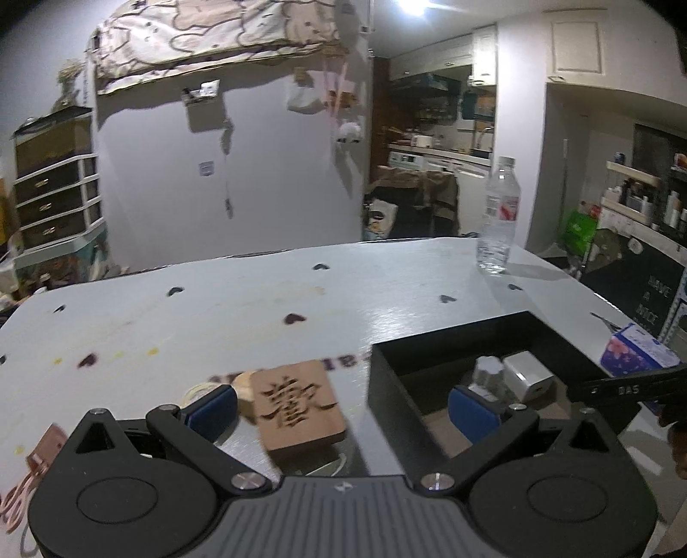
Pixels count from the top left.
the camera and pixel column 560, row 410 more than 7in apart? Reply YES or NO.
YES

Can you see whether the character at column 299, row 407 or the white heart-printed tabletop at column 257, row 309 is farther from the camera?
The white heart-printed tabletop is the more distant one.

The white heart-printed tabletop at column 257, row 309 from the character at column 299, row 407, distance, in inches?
About 9.0in, straight-line.

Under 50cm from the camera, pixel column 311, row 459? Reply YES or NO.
YES

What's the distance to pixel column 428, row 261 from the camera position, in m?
Close to 0.587m.

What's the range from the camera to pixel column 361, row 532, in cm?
4.7cm.

